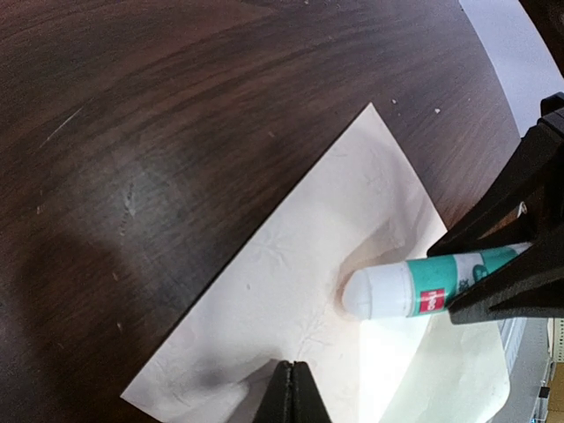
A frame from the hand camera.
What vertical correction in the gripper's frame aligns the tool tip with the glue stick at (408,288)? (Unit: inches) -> up 1
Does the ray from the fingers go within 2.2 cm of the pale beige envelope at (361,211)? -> no
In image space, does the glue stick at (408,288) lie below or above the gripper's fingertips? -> above
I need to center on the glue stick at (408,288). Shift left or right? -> right
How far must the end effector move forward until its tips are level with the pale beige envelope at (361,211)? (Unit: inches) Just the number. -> 2
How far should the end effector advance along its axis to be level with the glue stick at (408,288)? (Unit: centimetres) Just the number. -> 2
